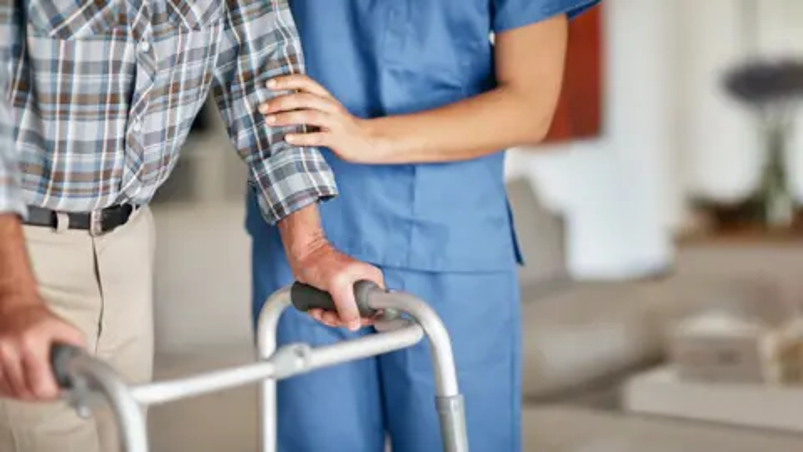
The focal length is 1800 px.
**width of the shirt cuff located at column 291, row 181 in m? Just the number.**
0.1

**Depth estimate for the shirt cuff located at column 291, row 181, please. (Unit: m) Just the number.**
2.6

